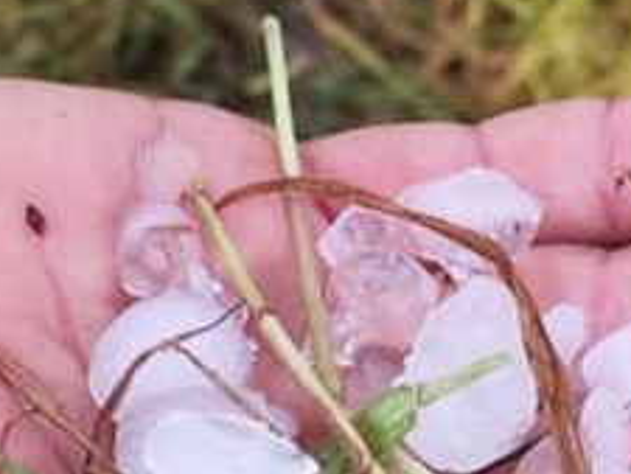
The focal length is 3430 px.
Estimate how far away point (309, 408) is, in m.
0.40
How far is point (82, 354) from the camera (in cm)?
41.0
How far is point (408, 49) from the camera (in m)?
0.55
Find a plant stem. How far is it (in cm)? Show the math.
Location: (298, 214)
Edges: (267, 15), (332, 394)
Size in pixels = √((332 - 267)² + (394 - 15)²) = 385 px
Real size ≈ 4.5 cm
Depth = focal length × real size / size in pixels = 3430 × 4.5 / 385 = 40.1 cm
